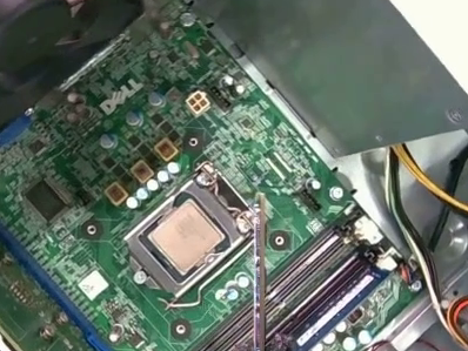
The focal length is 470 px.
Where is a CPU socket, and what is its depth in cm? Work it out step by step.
Location: (192, 235)
Edge pixels: (148, 274), (237, 193)
Apparent size = sqrt((237 - 148)^2 + (274 - 193)^2) = 120 px
Physical size ≈ 6.7 cm
Distance from the camera = focal length * physical size / apparent size = 470 * 6.7 / 120 = 26.2 cm
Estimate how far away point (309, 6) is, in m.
0.172
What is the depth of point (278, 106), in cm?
27.3
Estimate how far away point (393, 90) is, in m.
0.166
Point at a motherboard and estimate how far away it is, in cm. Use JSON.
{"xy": [61, 262], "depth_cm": 25.8}
